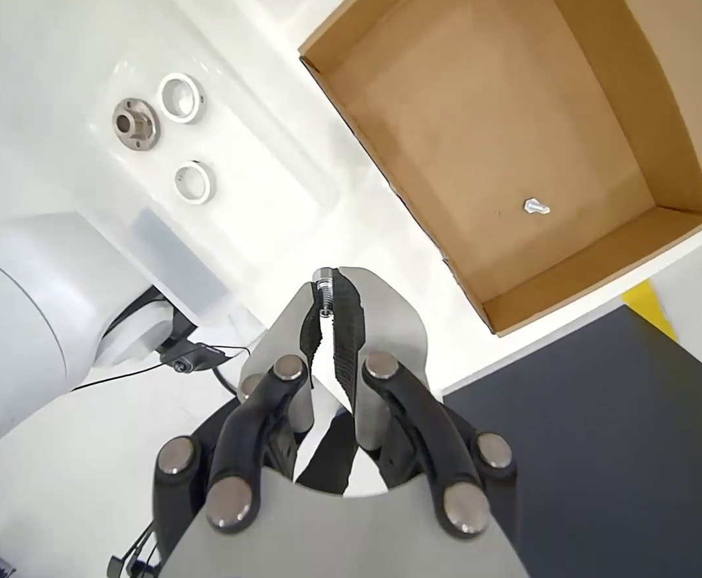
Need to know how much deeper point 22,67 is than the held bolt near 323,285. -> Approx. 0.215 meters.
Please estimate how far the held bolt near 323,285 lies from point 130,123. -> Approx. 0.356 meters.
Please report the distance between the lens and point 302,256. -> Approx. 0.390 meters.
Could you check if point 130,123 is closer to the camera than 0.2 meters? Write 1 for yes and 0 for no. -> 0
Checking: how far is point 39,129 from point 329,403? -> Approx. 1.326 meters.
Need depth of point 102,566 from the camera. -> Approx. 2.452 meters.
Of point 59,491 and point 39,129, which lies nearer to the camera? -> Point 39,129.
